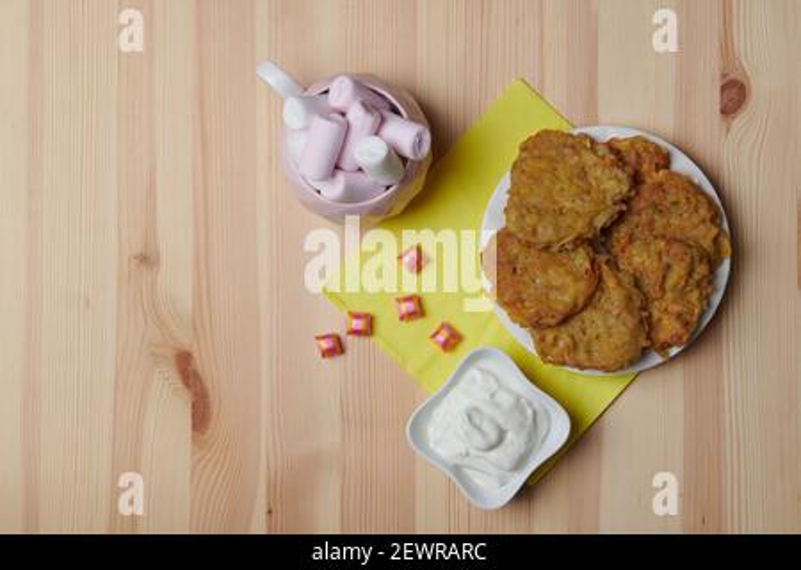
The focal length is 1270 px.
Question: From the camera, how far is the white ceramic plate near (x=675, y=166)? (in centimeters) Round it. Reply in plain English.
Answer: Seen from the camera, the white ceramic plate near (x=675, y=166) lies at a depth of 76 cm.

Question: From the camera, how far is the yellow paper napkin? (in centimeters) Round it. Reply in plain English.
Answer: Seen from the camera, the yellow paper napkin lies at a depth of 78 cm.

Question: From the camera, how far is the pink ceramic cup? (in centimeters) Round it. Reply in plain English.
Answer: Seen from the camera, the pink ceramic cup lies at a depth of 70 cm.

Question: From the camera, how far is the fried fritter near (x=563, y=189)? (in centimeters) Round it. Reply in plain English.
Answer: Seen from the camera, the fried fritter near (x=563, y=189) lies at a depth of 74 cm.

Question: From the camera, how far is the white square bowl? (in centimeters) Round it. Reply in plain English.
Answer: Seen from the camera, the white square bowl lies at a depth of 75 cm.

